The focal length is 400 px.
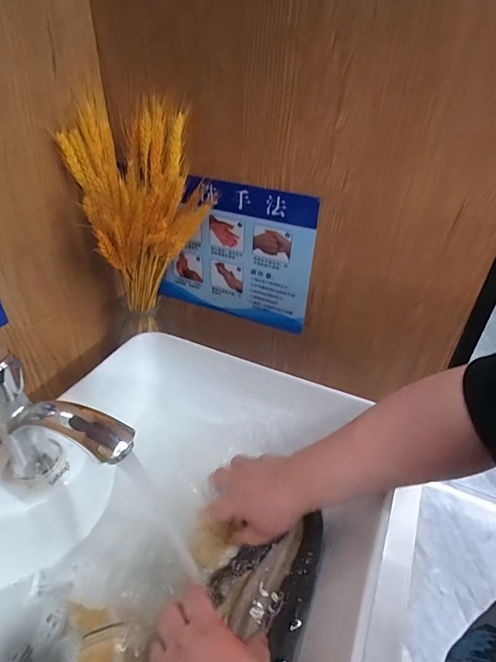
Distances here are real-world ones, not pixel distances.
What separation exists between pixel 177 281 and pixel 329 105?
325 millimetres

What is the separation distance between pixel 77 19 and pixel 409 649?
1.459 meters

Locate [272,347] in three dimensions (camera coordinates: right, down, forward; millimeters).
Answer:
(38, 25, 603)

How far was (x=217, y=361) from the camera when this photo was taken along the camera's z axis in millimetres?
540

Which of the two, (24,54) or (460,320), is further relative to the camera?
(460,320)

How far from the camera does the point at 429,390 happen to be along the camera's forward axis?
0.331 meters

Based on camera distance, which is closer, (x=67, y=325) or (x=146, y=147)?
(x=146, y=147)

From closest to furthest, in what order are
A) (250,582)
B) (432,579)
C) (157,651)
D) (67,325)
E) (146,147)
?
(157,651) < (250,582) < (146,147) < (67,325) < (432,579)

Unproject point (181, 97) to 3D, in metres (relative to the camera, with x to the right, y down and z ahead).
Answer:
(-0.077, -0.271, 0.458)

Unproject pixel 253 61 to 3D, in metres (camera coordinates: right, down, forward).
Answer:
(0.006, -0.284, 0.417)

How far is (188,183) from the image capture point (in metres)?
0.512

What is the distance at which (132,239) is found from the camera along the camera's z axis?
0.462m

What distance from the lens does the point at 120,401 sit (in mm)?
528

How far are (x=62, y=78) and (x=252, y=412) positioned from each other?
452mm

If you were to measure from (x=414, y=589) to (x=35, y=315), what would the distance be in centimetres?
125.3

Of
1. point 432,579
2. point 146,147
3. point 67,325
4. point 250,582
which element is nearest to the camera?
point 250,582

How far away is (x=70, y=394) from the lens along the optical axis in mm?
503

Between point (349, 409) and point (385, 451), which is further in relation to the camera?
point (349, 409)

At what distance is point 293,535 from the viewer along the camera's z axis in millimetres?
410

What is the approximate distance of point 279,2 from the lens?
0.378m

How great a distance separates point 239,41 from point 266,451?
46.6cm

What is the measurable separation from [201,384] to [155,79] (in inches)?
14.96

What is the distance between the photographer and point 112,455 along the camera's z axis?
0.944 feet
